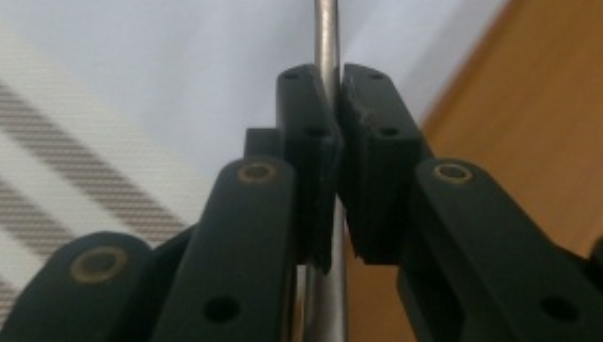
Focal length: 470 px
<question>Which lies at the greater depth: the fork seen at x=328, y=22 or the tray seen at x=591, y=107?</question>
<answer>tray</answer>
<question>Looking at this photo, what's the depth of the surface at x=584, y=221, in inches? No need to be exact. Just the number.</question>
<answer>6</answer>
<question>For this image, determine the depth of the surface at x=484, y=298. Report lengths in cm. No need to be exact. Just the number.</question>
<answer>6</answer>
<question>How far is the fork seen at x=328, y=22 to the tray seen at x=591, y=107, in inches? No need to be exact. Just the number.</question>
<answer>4</answer>
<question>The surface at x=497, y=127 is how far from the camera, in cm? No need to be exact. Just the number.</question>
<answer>15</answer>
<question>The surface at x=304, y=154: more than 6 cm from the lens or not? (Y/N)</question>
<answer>Y.</answer>
